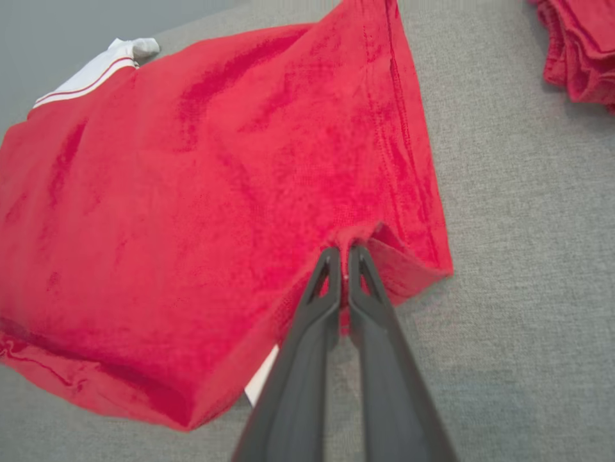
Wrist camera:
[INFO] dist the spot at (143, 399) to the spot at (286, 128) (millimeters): 183
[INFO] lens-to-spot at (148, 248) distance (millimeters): 220
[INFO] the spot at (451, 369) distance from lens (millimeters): 148
